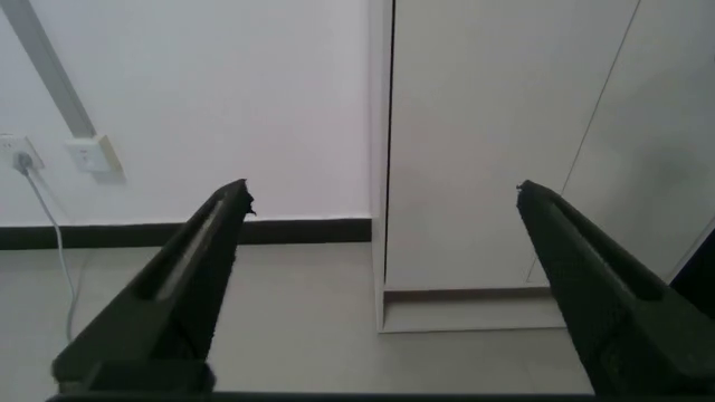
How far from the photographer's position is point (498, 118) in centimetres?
38.2

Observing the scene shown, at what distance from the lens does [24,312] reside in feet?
2.19

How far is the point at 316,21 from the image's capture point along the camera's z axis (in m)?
0.54

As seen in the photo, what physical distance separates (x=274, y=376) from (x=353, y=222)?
1.053 ft

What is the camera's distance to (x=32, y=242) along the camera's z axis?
0.75 m

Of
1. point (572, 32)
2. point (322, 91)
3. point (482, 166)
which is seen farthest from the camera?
point (322, 91)

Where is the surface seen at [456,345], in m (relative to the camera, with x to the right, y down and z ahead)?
(0.169, 0.237, 0.608)

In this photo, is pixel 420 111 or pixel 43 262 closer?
pixel 420 111

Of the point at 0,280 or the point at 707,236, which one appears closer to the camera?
the point at 707,236

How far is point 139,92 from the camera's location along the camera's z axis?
59.1 cm

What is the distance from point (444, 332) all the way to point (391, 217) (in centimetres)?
28.9

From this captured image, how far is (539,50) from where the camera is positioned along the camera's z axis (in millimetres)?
342

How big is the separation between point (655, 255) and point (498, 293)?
0.24 metres

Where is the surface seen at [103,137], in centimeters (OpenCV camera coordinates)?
(-44.0, -11.7, 62.6)

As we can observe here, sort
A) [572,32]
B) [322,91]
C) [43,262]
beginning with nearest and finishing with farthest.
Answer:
[572,32], [322,91], [43,262]

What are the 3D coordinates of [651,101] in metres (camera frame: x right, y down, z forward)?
(0.309, -0.109, 0.375)

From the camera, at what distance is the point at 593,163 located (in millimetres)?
417

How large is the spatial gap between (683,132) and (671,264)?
0.743 ft

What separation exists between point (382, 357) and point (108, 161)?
58.8 cm

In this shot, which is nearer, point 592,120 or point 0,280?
point 592,120

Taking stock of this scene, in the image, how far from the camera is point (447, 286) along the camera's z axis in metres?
0.55

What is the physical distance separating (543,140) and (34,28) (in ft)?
2.35

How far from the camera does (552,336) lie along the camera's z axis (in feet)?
2.04
